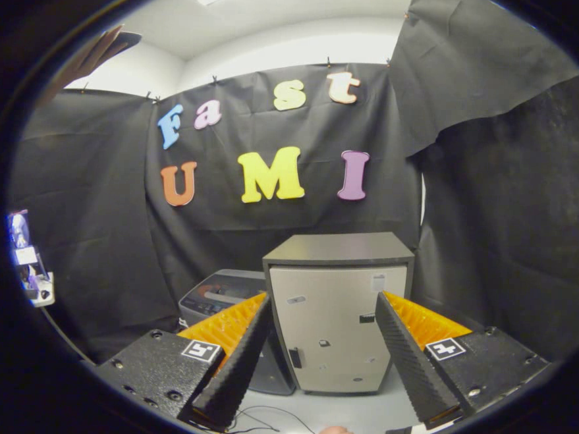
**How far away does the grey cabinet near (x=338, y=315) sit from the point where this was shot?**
About 22.2 in.

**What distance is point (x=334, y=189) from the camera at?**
It's 44.7 in away.

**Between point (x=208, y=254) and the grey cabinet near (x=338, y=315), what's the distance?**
They're about 38.1 in apart.

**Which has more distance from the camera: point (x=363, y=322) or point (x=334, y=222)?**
Point (x=334, y=222) is more distant.

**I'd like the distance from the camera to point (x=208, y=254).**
Maybe 50.0 in.

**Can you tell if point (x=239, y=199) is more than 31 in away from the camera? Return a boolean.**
true

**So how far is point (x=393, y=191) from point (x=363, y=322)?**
I'd say 33.0 in.

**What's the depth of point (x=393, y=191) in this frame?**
It's 42.5 in away.

